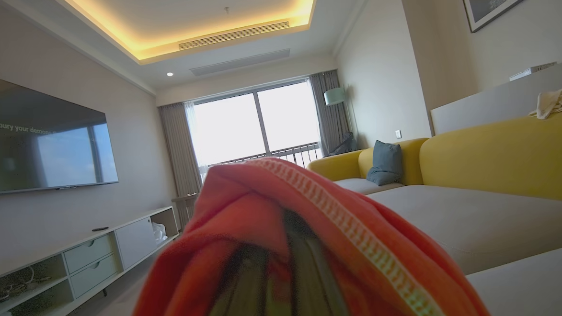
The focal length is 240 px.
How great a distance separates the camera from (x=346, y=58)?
10.476 ft

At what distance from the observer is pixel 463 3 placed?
63.66 inches

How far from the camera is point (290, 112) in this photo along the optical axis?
379.8cm

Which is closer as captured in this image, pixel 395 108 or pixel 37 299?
pixel 37 299

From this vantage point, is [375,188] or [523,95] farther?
[375,188]

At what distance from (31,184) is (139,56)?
6.948ft

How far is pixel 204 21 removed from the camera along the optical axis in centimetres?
270.1

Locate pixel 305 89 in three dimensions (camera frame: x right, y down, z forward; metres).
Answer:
(0.396, -1.106, 3.803)

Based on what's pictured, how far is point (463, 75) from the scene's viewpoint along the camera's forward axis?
175.6cm

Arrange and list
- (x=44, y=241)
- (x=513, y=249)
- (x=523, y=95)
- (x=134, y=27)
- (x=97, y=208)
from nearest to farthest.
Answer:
1. (x=513, y=249)
2. (x=523, y=95)
3. (x=44, y=241)
4. (x=97, y=208)
5. (x=134, y=27)

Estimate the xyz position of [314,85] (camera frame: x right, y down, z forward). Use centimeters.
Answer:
(50.9, -111.1, 361.7)

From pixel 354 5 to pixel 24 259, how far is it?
135.13 inches

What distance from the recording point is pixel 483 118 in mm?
1337

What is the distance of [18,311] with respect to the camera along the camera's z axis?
1190mm

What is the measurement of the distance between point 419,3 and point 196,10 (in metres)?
2.19

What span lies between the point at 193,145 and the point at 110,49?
5.000 feet

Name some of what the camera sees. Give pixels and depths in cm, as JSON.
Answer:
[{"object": "wall television", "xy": [39, 142], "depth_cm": 156.2}]

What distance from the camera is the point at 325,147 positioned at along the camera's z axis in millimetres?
3560
